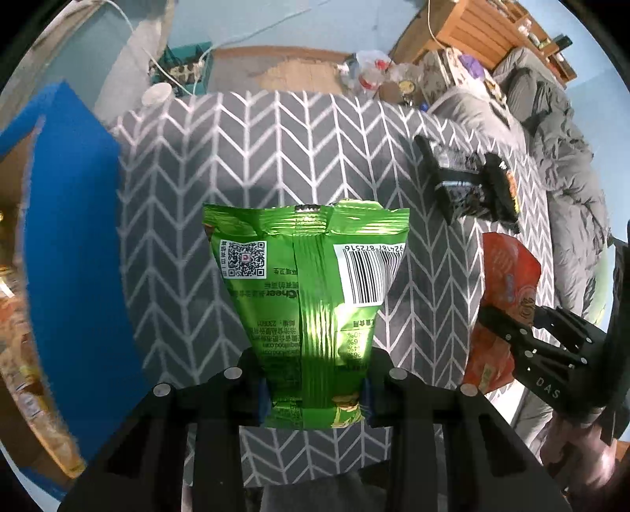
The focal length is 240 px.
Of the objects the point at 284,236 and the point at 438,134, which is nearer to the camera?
the point at 284,236

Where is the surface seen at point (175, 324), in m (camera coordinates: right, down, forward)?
(-0.107, 0.046, 0.163)

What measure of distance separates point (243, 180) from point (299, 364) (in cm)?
15.3

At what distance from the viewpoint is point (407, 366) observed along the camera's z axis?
0.668 ft

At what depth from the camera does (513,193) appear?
0.606 ft

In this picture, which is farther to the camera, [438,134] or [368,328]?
[438,134]

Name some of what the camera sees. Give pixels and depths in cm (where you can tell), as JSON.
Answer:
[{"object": "grey sofa", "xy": [558, 130]}, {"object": "teal crate", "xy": [184, 66]}, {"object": "open blue box", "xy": [75, 236]}, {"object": "green snack bag", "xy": [310, 284], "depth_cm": 7.7}, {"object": "grey chevron tablecloth", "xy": [244, 157], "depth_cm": 18.1}]

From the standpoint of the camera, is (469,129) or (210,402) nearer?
(210,402)

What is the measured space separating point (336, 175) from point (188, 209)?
0.13 metres

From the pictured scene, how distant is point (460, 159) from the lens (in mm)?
194

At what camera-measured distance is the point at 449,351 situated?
8.51 inches

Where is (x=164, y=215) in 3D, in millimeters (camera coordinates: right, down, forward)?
(-119, -40, 165)

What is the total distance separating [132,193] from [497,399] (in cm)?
50.5

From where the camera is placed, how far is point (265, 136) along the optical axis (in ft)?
0.61

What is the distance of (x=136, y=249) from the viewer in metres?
0.16

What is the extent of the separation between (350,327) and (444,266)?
186 millimetres

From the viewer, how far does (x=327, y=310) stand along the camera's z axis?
0.08 m

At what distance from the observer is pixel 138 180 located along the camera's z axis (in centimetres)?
15.9
